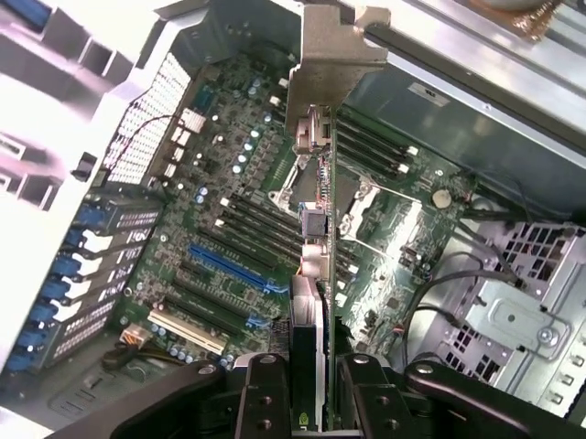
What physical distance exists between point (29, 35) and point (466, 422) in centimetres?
46.7

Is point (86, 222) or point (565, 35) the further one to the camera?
point (565, 35)

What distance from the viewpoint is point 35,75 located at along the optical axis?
336 millimetres

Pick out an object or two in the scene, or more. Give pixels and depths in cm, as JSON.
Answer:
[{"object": "gpu", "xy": [311, 312], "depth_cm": 12.8}, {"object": "motherboard", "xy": [230, 192], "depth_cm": 37.8}]

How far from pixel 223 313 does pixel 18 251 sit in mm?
243

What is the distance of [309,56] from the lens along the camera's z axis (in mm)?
101

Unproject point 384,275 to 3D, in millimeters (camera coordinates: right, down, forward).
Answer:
(98, 56, 384)

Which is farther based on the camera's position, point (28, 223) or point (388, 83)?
point (28, 223)

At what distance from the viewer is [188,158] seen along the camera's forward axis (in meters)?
0.373

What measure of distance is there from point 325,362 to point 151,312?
29.9cm

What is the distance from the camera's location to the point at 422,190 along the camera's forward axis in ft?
1.248

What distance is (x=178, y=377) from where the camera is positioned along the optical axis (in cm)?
9.5

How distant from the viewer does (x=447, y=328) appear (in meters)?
0.401

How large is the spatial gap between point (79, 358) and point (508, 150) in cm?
40.5

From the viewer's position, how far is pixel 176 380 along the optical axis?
93mm

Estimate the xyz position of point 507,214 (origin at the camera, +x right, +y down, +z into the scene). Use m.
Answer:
(0.236, -0.010, 0.391)

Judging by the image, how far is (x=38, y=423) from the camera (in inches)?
9.62

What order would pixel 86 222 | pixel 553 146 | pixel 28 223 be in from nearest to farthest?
pixel 553 146 < pixel 86 222 < pixel 28 223
